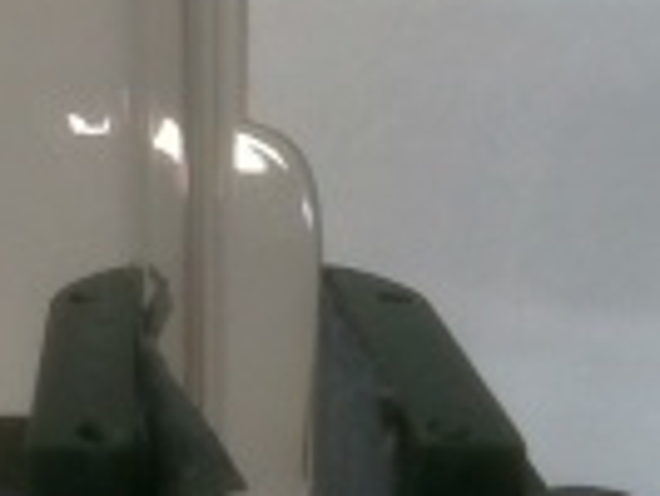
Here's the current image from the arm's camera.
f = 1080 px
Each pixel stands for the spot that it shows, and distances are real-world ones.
distance from the spot at x=354, y=424 to the spot at x=558, y=27 = 0.10 metres
the spot at x=354, y=424 z distance from camera = 0.09 metres
proximity winner the spot at x=349, y=448 vs the spot at x=578, y=374 = the spot at x=349, y=448
d(the spot at x=349, y=448, the spot at x=364, y=52) = 0.10 metres
direct distance the spot at x=310, y=47–the spot at x=607, y=414 = 0.07 metres
the spot at x=364, y=52 depth estimate = 0.18 metres
distance camera to the spot at x=558, y=27 = 0.17 metres
